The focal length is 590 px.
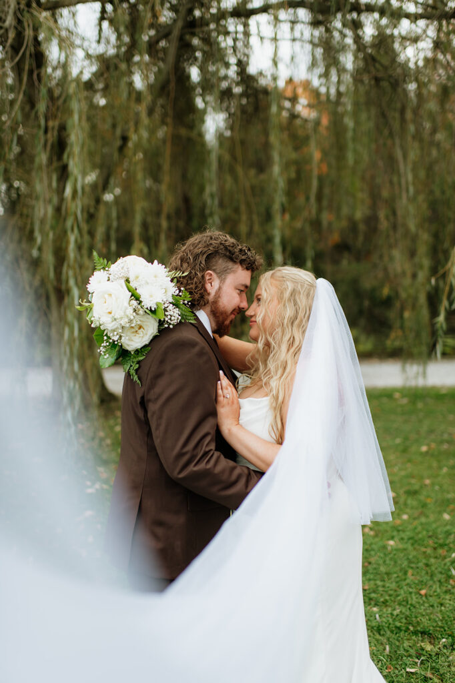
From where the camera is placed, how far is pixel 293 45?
393 centimetres

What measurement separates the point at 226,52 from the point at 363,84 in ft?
3.66

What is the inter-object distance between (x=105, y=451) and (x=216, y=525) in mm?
3640

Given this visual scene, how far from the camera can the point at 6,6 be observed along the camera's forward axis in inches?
125

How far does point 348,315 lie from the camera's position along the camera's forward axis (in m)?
11.8

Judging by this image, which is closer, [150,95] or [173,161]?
[150,95]

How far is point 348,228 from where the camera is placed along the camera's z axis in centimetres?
839

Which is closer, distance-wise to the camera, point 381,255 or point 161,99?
point 161,99

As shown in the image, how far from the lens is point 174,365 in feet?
5.51

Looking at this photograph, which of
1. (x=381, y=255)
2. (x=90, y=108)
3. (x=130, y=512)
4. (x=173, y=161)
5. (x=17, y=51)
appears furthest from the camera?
(x=381, y=255)

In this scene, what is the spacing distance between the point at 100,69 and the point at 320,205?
406cm

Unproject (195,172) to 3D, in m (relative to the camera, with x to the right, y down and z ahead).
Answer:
(-0.30, -1.58, 5.55)

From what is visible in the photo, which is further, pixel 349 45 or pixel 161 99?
pixel 161 99

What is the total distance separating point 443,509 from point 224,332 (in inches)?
121

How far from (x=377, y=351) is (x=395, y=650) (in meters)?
11.2

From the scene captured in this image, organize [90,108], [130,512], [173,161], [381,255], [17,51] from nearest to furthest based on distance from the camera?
1. [130,512]
2. [17,51]
3. [90,108]
4. [173,161]
5. [381,255]

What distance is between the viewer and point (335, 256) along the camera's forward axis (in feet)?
39.5

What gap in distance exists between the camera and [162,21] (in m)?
4.25

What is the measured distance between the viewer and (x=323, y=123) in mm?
4875

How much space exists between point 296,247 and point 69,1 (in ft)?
22.1

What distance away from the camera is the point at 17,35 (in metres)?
3.44

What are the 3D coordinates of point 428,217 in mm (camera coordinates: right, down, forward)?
(1730, -1065, 5105)

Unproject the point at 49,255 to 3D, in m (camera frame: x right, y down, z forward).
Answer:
(-1.06, -0.52, 3.55)
